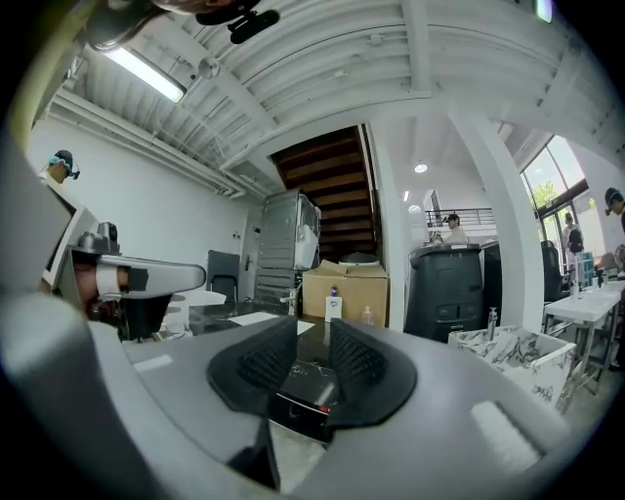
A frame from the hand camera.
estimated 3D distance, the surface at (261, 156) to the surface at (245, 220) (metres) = 1.62
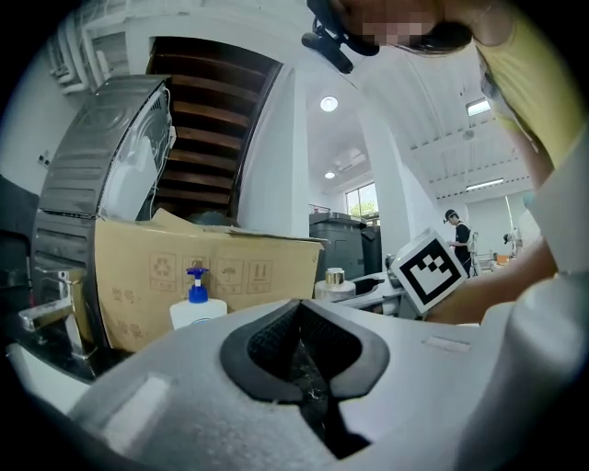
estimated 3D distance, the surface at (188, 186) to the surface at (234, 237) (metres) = 2.04
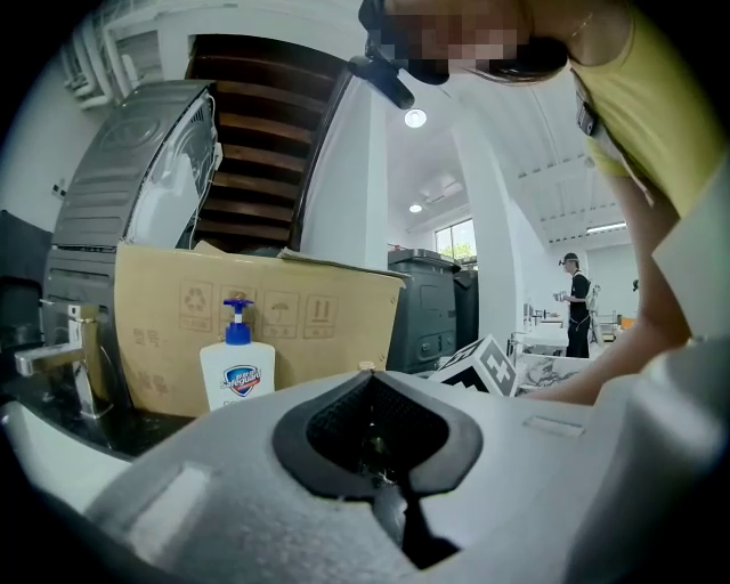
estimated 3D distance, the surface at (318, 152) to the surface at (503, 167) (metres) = 2.21
